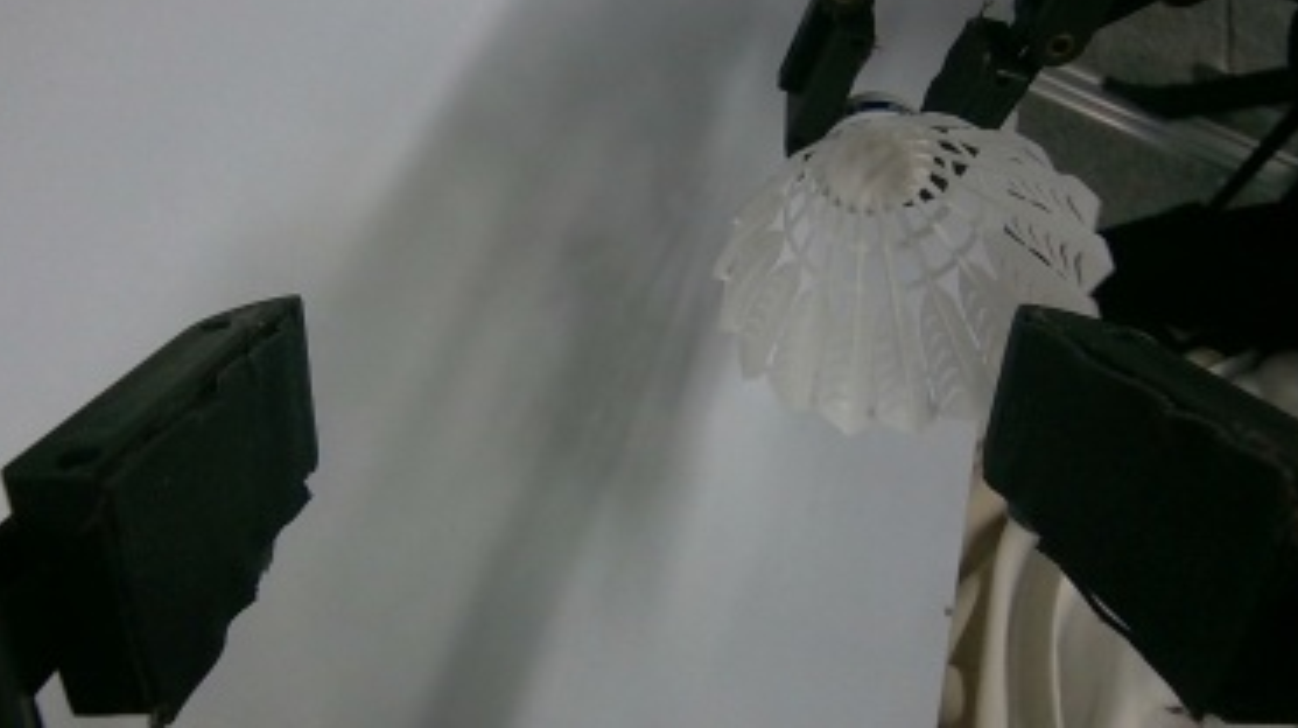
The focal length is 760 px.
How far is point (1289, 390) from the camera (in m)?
0.30
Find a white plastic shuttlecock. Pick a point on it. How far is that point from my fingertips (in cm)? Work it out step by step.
Where the fingertips would meet: pixel (645, 359), depth ≈ 11.4 cm
White plastic shuttlecock: pixel (918, 225), depth ≈ 14.2 cm
Forward = object depth - fingertip depth = 14.2 - 11.4 = 2.8 cm
Right of the fingertips ≈ 5.3 cm
Down from the fingertips ≈ -2.3 cm
Distance = sqrt(forward^2 + right^2 + down^2) = sqrt(2.8^2 + 5.3^2 + (-2.3)^2) = 6.4 cm
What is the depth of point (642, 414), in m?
0.23
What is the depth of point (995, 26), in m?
0.17
